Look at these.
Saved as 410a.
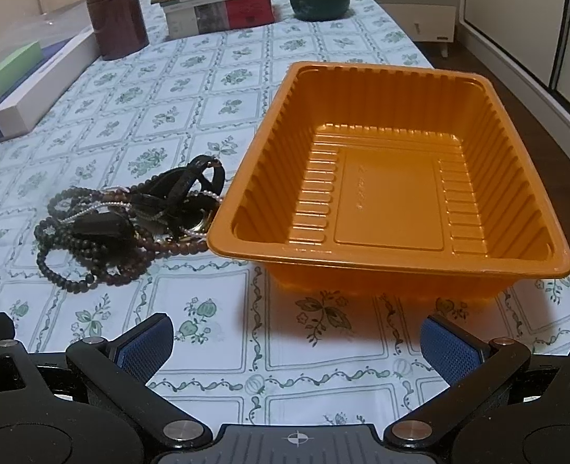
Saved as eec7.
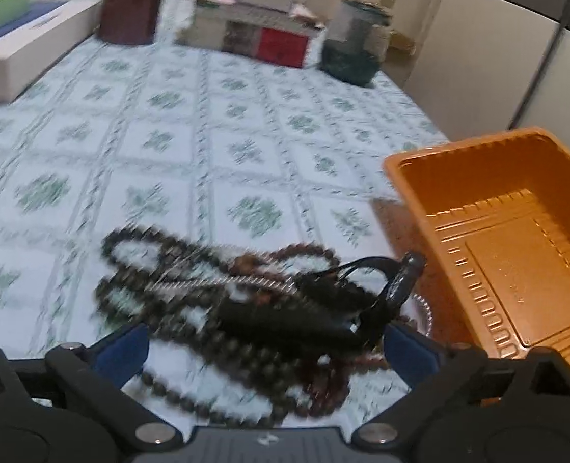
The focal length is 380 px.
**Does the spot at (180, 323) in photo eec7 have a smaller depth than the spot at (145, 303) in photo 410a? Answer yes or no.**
yes

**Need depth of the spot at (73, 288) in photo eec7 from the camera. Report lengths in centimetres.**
20.3

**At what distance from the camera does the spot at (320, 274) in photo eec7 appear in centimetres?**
23.8

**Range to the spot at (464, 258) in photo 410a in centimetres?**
19.5

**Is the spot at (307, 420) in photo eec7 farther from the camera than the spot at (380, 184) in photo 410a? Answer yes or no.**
no

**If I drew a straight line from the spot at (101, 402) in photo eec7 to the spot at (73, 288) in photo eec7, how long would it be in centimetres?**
16.4

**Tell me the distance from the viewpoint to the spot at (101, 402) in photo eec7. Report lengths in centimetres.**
6.6

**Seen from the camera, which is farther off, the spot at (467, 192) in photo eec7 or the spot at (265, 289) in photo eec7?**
spot at (467, 192) in photo eec7

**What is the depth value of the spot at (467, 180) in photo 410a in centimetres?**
33.7

